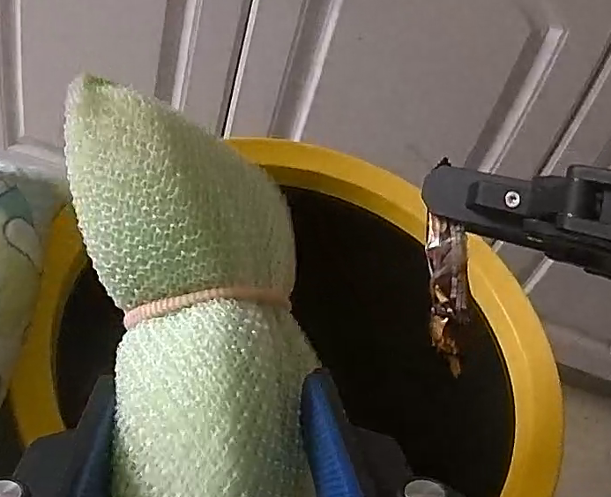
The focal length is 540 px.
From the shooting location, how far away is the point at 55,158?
76.2 cm

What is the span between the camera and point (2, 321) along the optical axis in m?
0.160

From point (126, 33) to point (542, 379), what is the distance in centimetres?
58.7

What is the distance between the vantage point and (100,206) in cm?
10.9

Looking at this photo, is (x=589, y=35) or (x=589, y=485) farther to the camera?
(x=589, y=485)

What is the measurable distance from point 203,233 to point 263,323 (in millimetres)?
23

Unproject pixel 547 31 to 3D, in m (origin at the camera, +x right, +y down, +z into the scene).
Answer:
(0.275, -0.234, 0.523)

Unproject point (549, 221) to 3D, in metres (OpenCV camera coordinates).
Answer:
(0.078, -0.009, 0.160)

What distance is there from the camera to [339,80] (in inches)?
24.18

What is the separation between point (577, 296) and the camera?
2.554 ft

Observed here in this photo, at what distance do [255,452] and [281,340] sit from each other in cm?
2.8

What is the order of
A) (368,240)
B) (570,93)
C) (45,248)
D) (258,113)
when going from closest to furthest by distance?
(45,248) → (368,240) → (570,93) → (258,113)

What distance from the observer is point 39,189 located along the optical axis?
0.709 ft

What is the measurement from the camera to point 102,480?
0.085m

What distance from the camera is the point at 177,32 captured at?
0.600 meters

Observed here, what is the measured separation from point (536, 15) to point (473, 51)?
87 mm

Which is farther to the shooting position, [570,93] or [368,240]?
[570,93]
